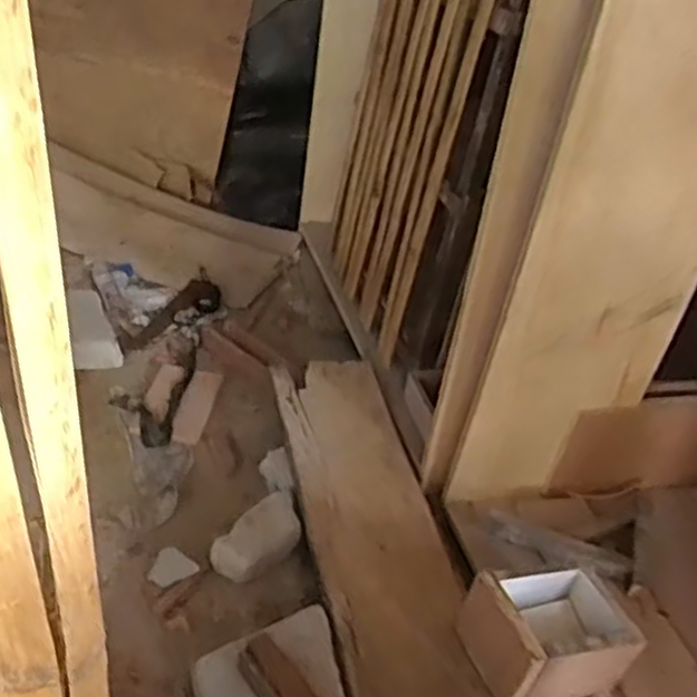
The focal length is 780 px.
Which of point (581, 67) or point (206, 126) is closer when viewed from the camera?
point (581, 67)

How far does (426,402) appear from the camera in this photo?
1279mm

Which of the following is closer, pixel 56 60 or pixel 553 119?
pixel 553 119

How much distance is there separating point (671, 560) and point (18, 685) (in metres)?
0.91

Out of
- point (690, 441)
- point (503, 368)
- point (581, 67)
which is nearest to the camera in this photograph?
point (581, 67)

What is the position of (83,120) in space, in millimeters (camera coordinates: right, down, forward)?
(-744, -638, 2120)

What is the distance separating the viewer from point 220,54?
2.05 meters

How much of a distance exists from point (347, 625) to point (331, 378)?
1.533ft

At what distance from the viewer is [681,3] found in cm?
82.6

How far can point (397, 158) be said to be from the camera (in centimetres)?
140.3

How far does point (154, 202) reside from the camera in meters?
1.90

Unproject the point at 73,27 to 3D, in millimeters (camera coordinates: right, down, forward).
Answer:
(-774, -904, 2127)

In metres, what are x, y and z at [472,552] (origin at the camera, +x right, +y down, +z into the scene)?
(0.172, 0.292, 1.152)

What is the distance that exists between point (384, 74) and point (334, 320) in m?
0.53

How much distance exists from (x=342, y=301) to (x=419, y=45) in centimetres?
49.8

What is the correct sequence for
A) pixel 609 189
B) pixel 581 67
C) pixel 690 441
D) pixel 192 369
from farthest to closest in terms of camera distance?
pixel 192 369 → pixel 690 441 → pixel 609 189 → pixel 581 67

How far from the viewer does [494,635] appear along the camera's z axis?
952 millimetres

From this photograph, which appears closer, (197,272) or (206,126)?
(197,272)

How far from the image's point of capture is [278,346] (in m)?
1.58

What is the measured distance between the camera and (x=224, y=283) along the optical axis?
1.76 metres

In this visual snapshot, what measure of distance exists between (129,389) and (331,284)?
49.4cm

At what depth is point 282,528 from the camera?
1103 millimetres

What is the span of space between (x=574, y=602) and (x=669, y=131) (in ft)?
1.86
